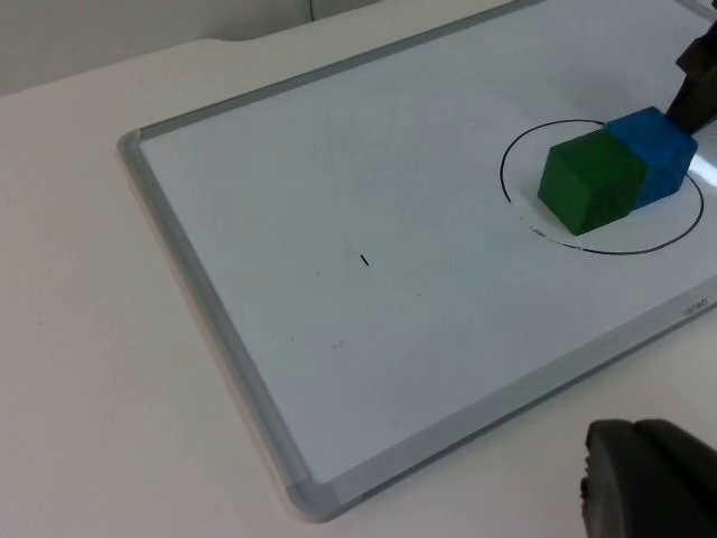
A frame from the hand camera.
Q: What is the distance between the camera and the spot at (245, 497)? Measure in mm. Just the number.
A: 397
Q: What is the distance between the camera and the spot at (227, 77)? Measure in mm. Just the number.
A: 676
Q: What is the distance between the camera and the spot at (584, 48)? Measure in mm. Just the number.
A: 678
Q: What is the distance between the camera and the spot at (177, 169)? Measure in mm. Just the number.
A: 585
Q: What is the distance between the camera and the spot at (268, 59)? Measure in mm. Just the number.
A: 693
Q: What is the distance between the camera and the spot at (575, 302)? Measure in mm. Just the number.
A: 478
